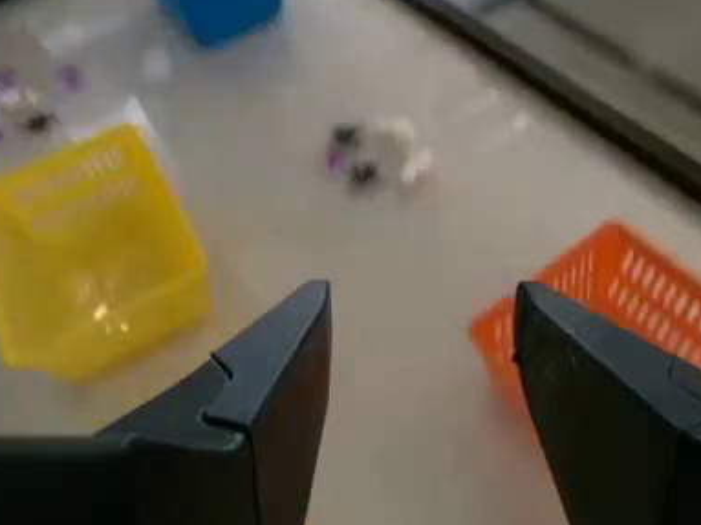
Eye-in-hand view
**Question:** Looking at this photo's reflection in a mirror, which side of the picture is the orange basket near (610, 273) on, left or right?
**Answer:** Left

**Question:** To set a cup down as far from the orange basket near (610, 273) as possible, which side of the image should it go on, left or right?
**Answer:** Left

